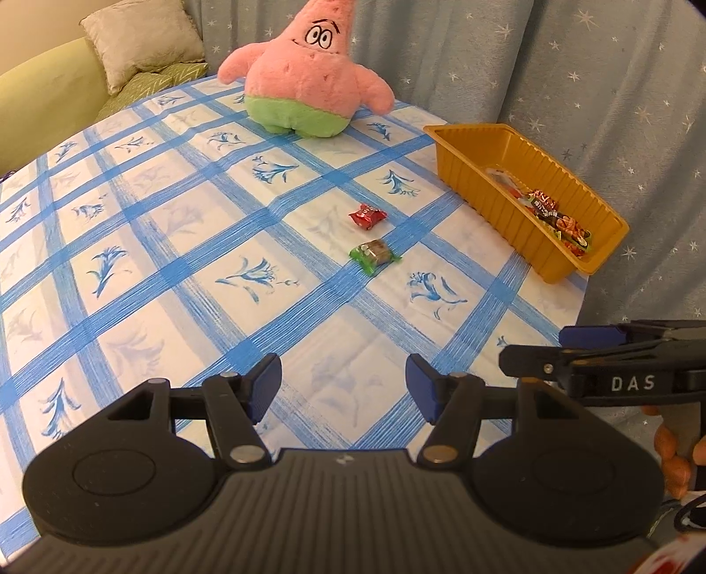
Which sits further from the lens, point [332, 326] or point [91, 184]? Point [91, 184] sits farther back.
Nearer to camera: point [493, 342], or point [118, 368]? Point [118, 368] is the nearer one.
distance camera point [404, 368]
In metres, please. The depth is 0.254 metres.
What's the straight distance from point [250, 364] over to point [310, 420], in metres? Roughly 0.063 metres.
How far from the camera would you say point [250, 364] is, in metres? The depth is 0.240 metres.
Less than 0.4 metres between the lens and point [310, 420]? yes
